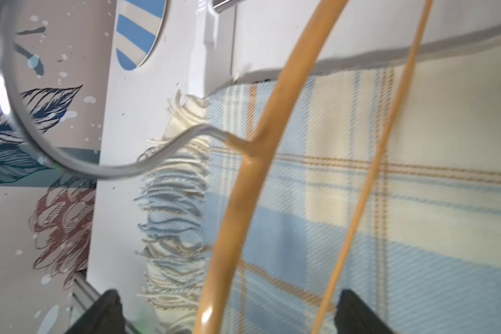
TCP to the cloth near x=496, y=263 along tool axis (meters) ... 0.053
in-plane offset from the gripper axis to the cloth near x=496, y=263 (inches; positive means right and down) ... +5.8, +1.6
